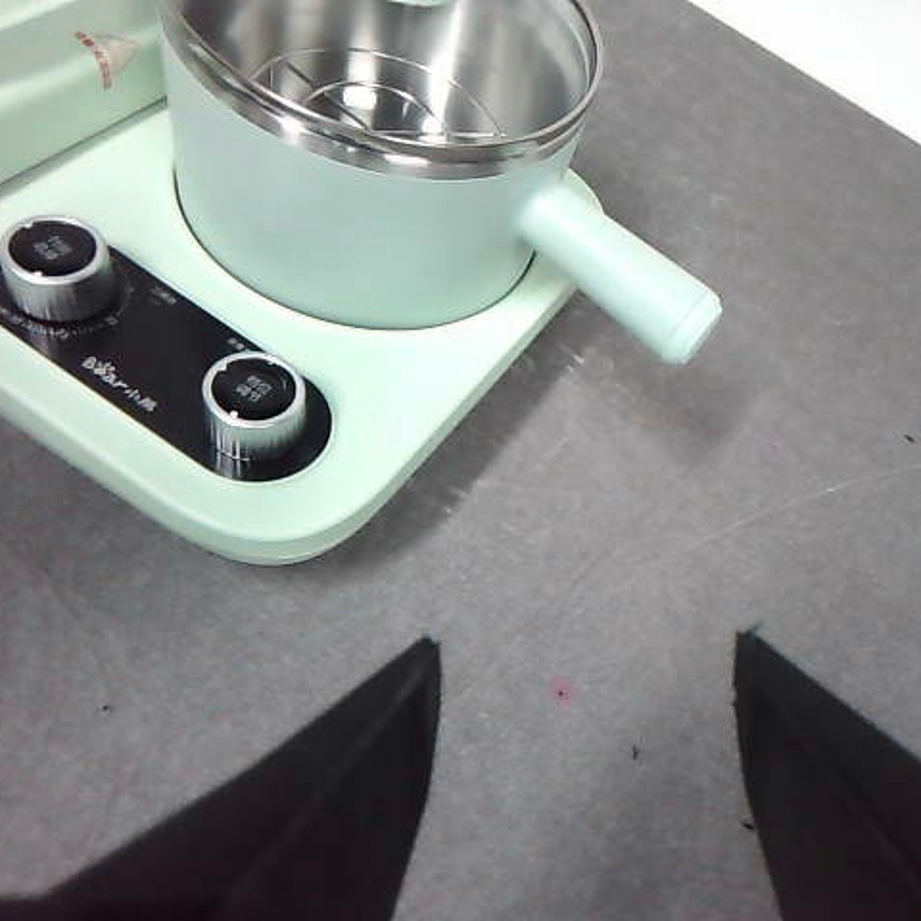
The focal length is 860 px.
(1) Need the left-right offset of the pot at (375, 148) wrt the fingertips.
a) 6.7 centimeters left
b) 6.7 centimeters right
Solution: a
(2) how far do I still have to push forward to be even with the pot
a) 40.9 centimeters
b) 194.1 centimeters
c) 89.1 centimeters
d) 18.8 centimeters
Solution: d
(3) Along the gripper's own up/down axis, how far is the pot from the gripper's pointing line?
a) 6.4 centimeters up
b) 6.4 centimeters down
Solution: a
